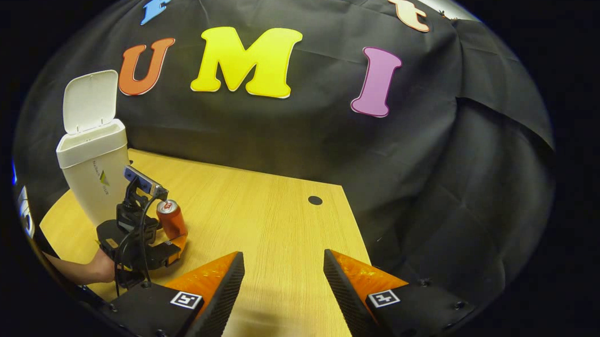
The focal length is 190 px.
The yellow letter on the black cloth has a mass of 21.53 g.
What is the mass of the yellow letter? The yellow letter has a mass of 21.53 g.
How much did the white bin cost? The photo doesn't show what the white bin cost, so I can't tell.
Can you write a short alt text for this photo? A fisheye view of a wooden table in front of a black cloth decorated with colorful letters, with gripper fingers in the foreground.
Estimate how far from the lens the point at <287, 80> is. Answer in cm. 50.1
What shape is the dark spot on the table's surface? Round or oval
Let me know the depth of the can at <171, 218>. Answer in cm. 26.9
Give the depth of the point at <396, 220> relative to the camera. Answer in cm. 78.6
